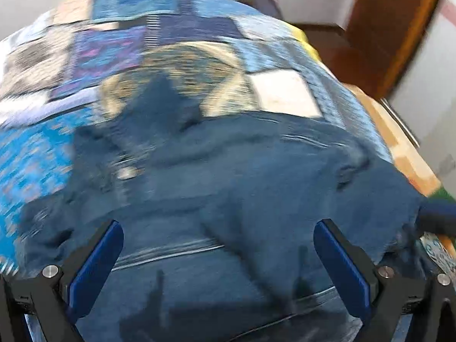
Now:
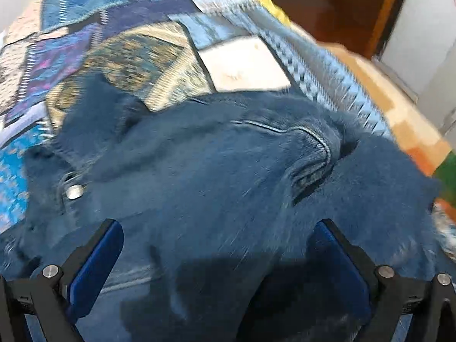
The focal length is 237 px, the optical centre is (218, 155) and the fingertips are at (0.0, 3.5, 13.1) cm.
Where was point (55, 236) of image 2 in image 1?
[92, 213]
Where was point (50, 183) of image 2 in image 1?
[98, 162]
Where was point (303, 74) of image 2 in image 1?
[330, 108]
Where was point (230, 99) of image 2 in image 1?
[279, 118]
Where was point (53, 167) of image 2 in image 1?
[102, 148]
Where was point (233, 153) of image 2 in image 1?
[283, 159]
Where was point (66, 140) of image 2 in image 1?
[124, 126]
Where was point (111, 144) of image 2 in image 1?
[170, 137]
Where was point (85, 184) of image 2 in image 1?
[140, 167]
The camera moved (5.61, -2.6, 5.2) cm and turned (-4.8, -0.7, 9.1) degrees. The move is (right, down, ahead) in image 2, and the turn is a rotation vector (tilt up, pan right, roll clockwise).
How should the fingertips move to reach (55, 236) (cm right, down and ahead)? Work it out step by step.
In image 1: (92, 213)
Lens distortion: too large to triangulate
Depth ≈ 22.4 cm
Right of the camera ≈ -19.8 cm
Down from the camera ≈ 9.8 cm
From the fingertips = (right, down, depth) - fingertips = (-19.8, 9.8, 22.4) - (0.0, 3.5, 13.1) = (-19.8, 6.3, 9.3) cm
Would closing now pinch that exact spot? no
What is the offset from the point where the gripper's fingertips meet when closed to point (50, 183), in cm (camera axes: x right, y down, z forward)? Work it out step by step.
In image 1: (98, 162)
Lens distortion: too large to triangulate
Depth ≈ 23.9 cm
Right of the camera ≈ -21.0 cm
Down from the camera ≈ 3.4 cm
From the fingertips = (right, down, depth) - fingertips = (-21.0, 3.4, 23.9) - (0.0, 3.5, 13.1) = (-21.0, -0.1, 10.8) cm
Would closing now pinch that exact spot? no
